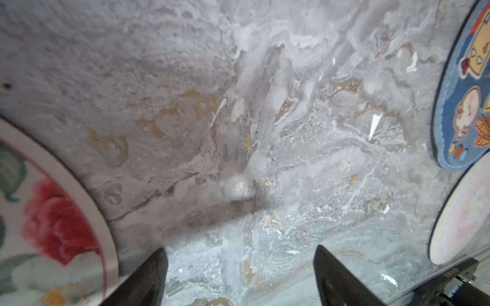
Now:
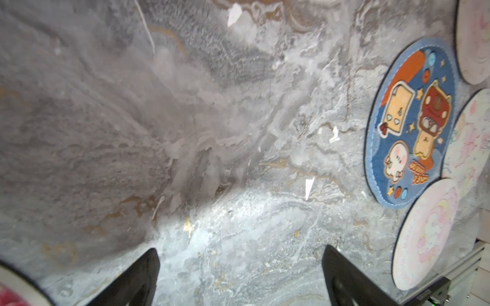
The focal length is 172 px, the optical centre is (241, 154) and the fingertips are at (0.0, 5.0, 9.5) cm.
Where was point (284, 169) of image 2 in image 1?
[354, 95]
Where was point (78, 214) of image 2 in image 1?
[131, 100]
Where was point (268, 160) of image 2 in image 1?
[340, 78]
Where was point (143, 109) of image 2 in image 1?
out of view
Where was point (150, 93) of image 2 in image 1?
out of view
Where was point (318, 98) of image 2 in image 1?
[406, 5]
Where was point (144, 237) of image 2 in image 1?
[200, 148]
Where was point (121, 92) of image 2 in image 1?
out of view
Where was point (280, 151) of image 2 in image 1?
[355, 69]
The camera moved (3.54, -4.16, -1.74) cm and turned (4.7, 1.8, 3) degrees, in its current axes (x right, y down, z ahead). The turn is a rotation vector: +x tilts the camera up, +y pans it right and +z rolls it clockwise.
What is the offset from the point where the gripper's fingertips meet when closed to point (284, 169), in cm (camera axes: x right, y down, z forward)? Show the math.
Same point in image 1: (354, 95)
Lens distortion: small
With the camera's turn undone = (354, 95) rotated by (-4.7, -1.8, -3) degrees = (341, 106)
Disparity in y = 106 - 169 = -63 px
Pixels from centre = 106 - 154 = -48 px
Depth = (focal length * move down - pixels from centre * move ahead) / disparity = (172 * (-4.16) - (-48) * (-1.74)) / (-63) = (-715.52 - 83.52) / (-63) = -799.04 / (-63) = 12.7 cm
Right of the camera = (x - centre x) * depth / focal length = (284 - 241) * 12.7 / 172 = 3.2 cm
Down from the camera = (y - centre y) * depth / focal length = (169 - 154) * 12.7 / 172 = 1.1 cm
Offset = (right, down, depth) - fingertips = (3.2, 1.1, 12.7) - (0.0, 5.0, 9.5) = (3.2, -3.9, 3.2) cm
Would closing now pinch that exact spot? no
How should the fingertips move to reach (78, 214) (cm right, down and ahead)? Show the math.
Same point in image 1: (131, 100)
Lens distortion: small
With the camera's turn undone = (131, 100) rotated by (-4.7, -1.8, -3) degrees = (123, 120)
Disparity in y = 120 - 214 = -94 px
Pixels from centre = 120 - 154 = -34 px
Depth = (focal length * move down - pixels from centre * move ahead) / disparity = (172 * (-4.16) - (-34) * (-1.74)) / (-94) = (-715.52 - 59.16) / (-94) = -774.68 / (-94) = 8.2 cm
Right of the camera ~ -7.8 cm
Down from the camera ~ 2.7 cm
Offset = (right, down, depth) - fingertips = (-7.8, 2.7, 8.2) - (0.0, 5.0, 9.5) = (-7.8, -2.3, -1.3) cm
Would closing now pinch that exact spot? no
